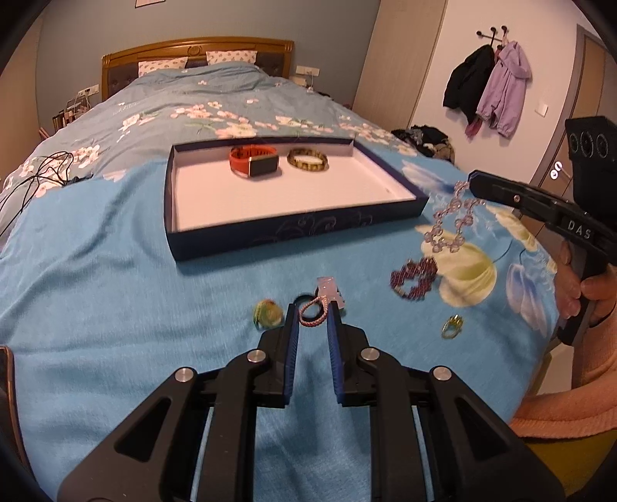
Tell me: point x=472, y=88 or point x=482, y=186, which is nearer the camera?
Point x=482, y=186
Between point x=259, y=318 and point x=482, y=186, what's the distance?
7.3 inches
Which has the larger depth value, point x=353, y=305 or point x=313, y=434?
Point x=353, y=305
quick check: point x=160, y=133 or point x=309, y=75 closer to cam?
Point x=160, y=133
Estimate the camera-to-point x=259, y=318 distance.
5.9 inches
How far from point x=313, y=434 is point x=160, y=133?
24.7 inches
